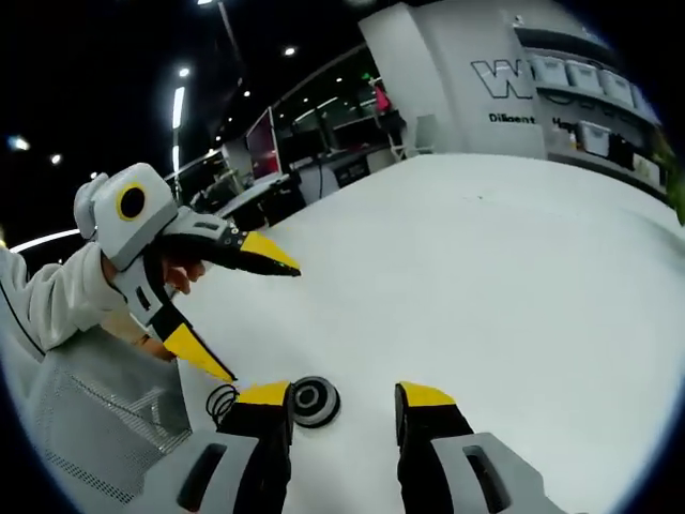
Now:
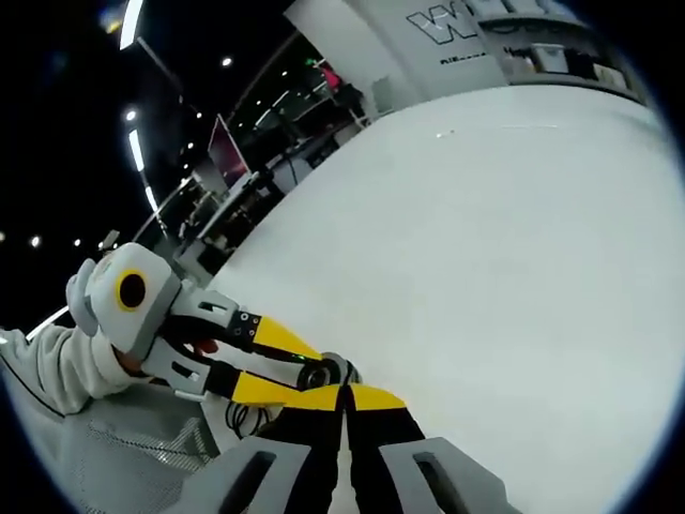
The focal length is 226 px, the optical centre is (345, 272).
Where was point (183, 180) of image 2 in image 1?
[211, 150]
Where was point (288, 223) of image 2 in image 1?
[305, 234]
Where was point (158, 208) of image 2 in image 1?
[179, 169]
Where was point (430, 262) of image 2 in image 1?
[429, 320]
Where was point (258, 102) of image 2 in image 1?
[305, 99]
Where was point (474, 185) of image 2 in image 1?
[487, 258]
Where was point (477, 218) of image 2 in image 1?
[480, 292]
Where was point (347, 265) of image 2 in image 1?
[354, 298]
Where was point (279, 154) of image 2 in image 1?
[310, 157]
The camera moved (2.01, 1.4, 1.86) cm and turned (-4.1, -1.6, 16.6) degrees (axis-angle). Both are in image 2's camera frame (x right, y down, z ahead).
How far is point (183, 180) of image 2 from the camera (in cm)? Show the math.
Match in image 1: (211, 150)
Lens distortion: too large to triangulate
Depth by eye ~ 320.0 cm
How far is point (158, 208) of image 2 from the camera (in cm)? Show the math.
Match in image 1: (179, 169)
Lens distortion: too large to triangulate
Depth by eye ~ 308.2 cm
